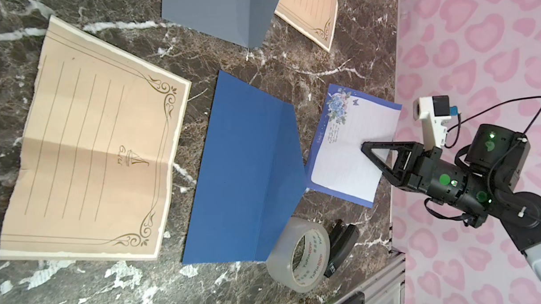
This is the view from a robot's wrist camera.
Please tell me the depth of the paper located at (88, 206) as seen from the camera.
26.5 cm
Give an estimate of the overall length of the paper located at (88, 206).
18.2 cm
